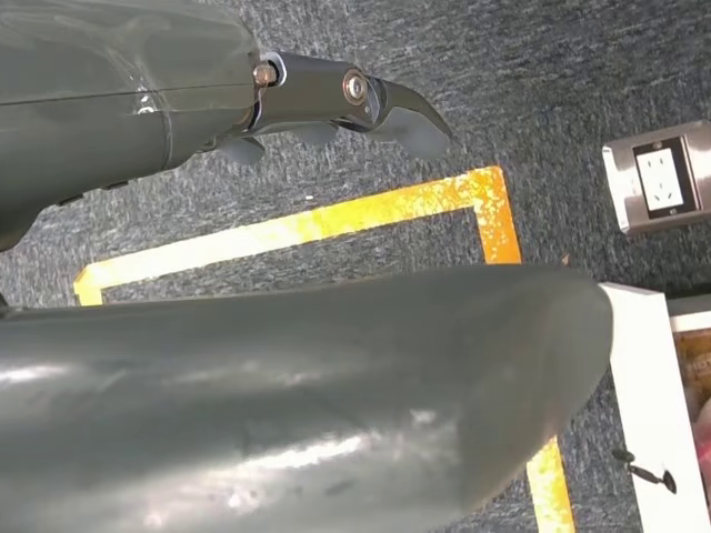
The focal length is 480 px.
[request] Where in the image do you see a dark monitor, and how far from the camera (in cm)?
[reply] I'd need a view that shows the dark monitor, and this one doesn't.
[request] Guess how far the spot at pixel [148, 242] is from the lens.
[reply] It's about 70.6 cm away.
